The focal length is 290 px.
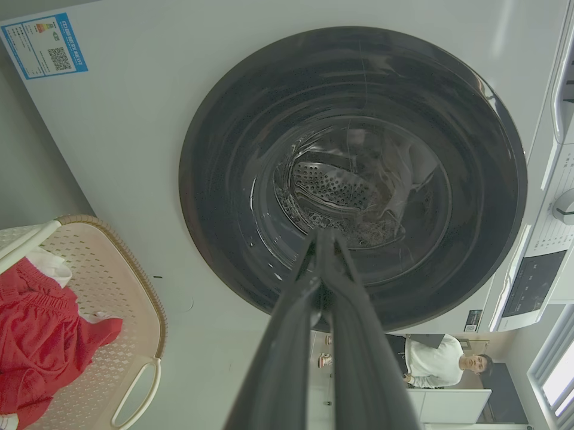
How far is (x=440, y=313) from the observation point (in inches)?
18.33

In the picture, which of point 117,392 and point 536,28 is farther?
point 117,392

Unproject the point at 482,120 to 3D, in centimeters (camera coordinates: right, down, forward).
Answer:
(22.1, -10.8, 30.9)

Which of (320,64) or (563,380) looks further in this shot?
(563,380)

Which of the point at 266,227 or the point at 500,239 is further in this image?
the point at 266,227

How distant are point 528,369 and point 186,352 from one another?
3.427 meters

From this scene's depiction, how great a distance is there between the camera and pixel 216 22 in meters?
0.348

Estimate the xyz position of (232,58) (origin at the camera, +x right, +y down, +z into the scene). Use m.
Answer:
(-0.064, -0.187, 0.362)

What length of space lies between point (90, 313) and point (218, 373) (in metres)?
0.648

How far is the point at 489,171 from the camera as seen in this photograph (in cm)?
33.5

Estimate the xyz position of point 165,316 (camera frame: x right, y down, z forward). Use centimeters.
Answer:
(-20.9, 17.7, 51.7)

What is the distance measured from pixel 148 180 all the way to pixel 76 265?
16.5 cm

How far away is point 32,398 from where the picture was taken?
391mm

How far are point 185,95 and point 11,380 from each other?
42.2 cm

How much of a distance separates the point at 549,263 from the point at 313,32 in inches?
20.86

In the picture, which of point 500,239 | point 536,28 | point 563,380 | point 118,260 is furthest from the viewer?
point 563,380

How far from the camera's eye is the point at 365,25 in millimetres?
314

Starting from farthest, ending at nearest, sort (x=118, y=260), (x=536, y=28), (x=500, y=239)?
1. (x=118, y=260)
2. (x=500, y=239)
3. (x=536, y=28)

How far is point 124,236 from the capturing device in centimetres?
55.7

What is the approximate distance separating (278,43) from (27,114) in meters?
0.417

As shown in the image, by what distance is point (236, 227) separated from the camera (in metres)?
0.463

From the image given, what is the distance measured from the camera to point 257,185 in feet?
1.464

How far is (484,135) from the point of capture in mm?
316
